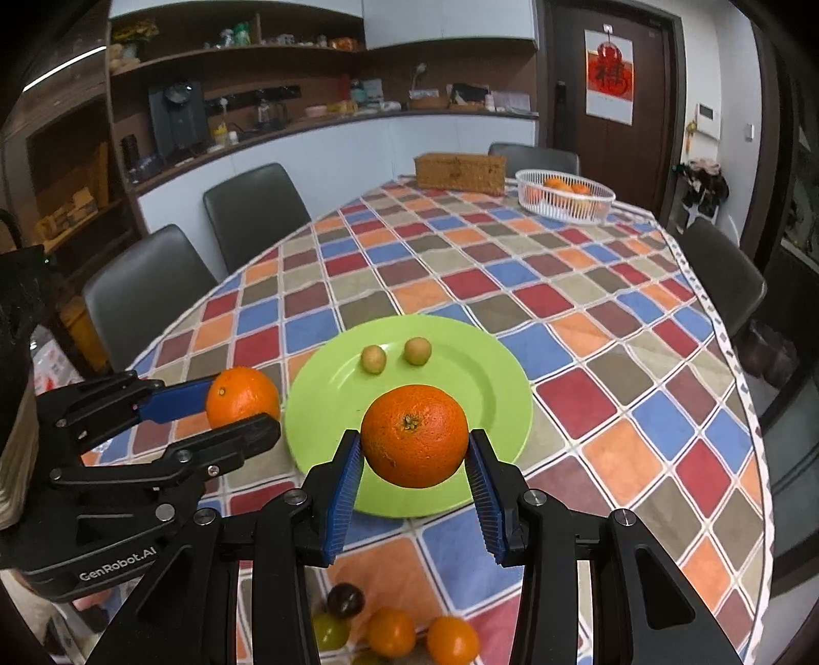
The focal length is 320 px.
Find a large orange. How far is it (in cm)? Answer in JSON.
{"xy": [413, 430], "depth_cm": 10.7}
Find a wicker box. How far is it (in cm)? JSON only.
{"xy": [481, 174], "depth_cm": 75.6}
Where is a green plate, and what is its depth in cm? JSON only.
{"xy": [331, 396], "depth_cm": 29.6}
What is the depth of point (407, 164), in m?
1.799
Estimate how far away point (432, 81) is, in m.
1.522
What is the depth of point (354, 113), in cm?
161.1
